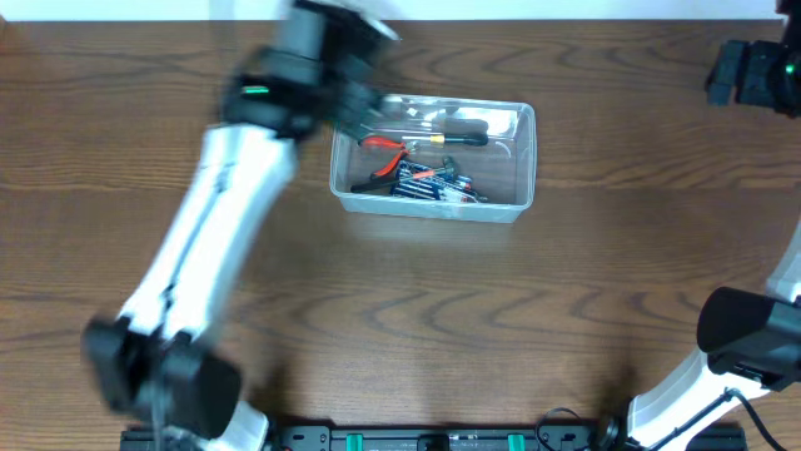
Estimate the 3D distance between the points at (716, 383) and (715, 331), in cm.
6.8
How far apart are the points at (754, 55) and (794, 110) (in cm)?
7.2
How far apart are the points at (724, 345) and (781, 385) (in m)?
0.08
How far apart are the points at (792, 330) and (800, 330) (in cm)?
0.5
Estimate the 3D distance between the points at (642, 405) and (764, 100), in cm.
36.2
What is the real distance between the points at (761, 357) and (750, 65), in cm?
30.5
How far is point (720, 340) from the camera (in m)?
0.49
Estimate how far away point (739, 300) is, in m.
0.48
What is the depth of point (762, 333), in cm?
43.4
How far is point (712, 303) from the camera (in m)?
0.52
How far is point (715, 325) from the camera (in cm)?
50.6
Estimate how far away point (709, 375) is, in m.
0.53
